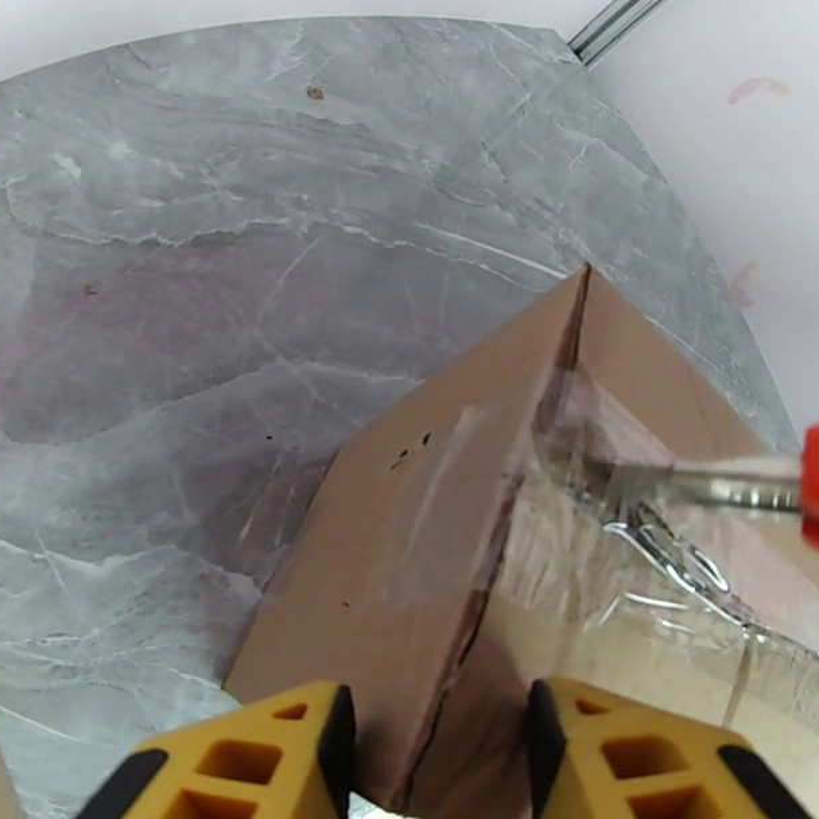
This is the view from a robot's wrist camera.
Q1. Relative to the gripper, how far over to the left or right is the box at x=431, y=539?
A1. left: 0.5 centimeters

Q2. Going 5 centimeters along the direction the fingers point: short of the box at x=431, y=539 still?
A2. no

